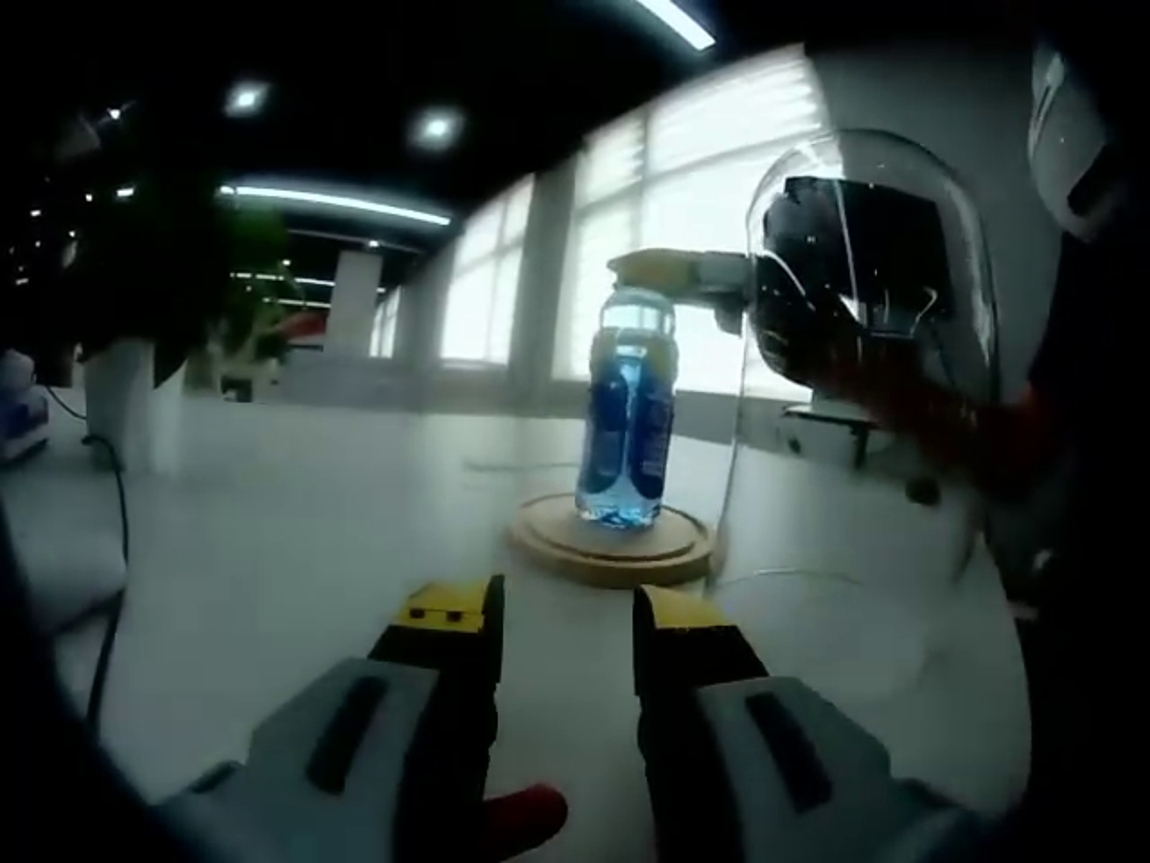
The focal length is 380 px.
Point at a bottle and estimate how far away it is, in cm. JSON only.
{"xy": [633, 349], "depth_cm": 26.5}
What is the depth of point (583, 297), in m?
2.239
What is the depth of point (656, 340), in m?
0.266
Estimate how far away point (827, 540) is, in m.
0.324
